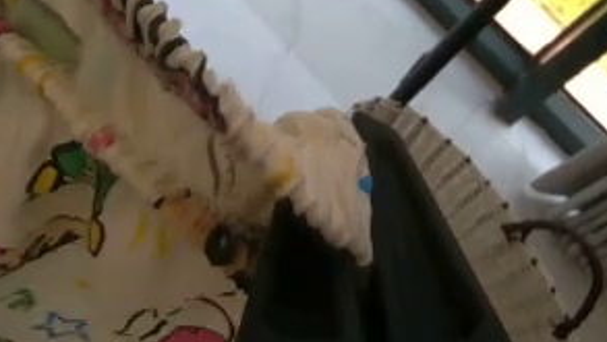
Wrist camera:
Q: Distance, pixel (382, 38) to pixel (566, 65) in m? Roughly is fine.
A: 0.4 m
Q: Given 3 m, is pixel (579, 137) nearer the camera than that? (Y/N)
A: Y
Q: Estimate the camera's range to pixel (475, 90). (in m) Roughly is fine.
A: 1.5 m
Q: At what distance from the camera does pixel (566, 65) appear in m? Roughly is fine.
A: 1.3 m
